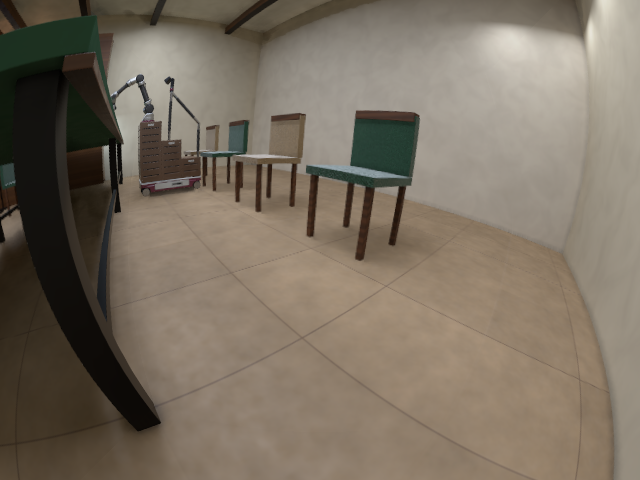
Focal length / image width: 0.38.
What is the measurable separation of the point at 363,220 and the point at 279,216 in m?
0.882

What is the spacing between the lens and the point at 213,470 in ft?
1.006

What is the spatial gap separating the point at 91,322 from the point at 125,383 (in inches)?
6.07

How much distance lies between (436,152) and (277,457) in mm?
3202

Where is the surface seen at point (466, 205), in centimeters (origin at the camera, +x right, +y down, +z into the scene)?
(177.0, -41.7, 257.3)

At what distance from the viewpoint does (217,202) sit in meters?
2.186

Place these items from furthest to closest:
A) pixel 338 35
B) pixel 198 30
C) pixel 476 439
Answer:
1. pixel 198 30
2. pixel 338 35
3. pixel 476 439

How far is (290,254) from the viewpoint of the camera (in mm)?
1298

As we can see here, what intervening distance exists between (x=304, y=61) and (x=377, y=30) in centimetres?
168.1

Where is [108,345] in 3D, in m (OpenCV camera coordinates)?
(-0.349, 0.174, 0.269)

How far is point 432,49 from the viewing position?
226.8 centimetres

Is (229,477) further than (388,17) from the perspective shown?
No

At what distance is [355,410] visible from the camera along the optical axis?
50.0cm

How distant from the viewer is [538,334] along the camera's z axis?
0.716 m

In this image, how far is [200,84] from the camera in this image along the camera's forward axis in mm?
4172

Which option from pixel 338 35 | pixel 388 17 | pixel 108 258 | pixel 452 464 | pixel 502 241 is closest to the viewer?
pixel 452 464

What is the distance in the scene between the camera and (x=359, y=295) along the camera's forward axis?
3.255 ft

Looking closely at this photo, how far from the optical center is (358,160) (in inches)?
63.07

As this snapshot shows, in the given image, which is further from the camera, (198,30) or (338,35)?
(198,30)

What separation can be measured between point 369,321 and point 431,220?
1.775 m

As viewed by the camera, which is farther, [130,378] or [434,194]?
[434,194]

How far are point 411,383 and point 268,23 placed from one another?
6.576m

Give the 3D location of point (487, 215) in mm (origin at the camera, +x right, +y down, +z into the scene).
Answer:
(1968, -288, 2400)
